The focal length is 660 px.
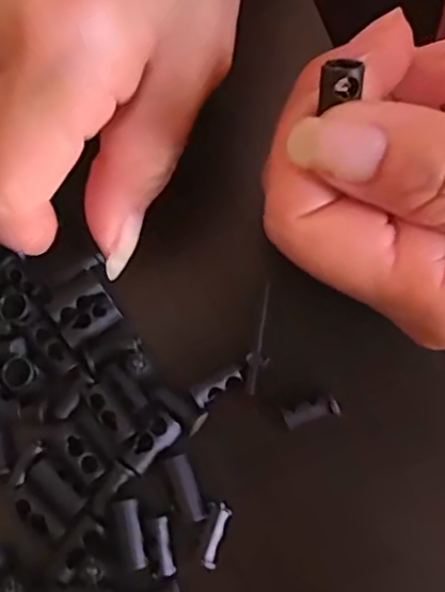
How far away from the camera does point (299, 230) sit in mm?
149

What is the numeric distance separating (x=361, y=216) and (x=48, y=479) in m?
0.11

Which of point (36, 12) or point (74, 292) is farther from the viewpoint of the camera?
point (74, 292)

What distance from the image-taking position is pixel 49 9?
12.4 centimetres

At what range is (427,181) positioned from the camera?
135mm

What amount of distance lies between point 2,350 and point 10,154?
0.07 m

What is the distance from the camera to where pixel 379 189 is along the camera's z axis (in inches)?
5.58

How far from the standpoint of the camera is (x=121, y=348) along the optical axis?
0.634ft

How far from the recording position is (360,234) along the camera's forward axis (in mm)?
148

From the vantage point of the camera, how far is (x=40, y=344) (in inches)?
7.55

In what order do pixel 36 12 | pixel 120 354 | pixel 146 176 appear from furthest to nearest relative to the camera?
pixel 120 354 → pixel 146 176 → pixel 36 12

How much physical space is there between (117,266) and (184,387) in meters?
0.04

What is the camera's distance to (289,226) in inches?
5.90

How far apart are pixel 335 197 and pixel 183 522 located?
3.79 inches

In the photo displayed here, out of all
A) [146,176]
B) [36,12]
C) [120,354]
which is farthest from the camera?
[120,354]

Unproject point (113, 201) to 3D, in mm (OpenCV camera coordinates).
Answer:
(-29, -26, 174)

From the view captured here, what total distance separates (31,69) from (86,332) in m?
0.09

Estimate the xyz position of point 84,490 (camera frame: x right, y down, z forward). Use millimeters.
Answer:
(-39, 54, 183)

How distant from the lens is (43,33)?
125 millimetres

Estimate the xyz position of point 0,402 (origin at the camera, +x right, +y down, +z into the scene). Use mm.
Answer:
(-66, 31, 190)

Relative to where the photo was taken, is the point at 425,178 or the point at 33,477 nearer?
the point at 425,178

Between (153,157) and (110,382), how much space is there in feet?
0.22

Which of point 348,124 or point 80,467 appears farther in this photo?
point 80,467
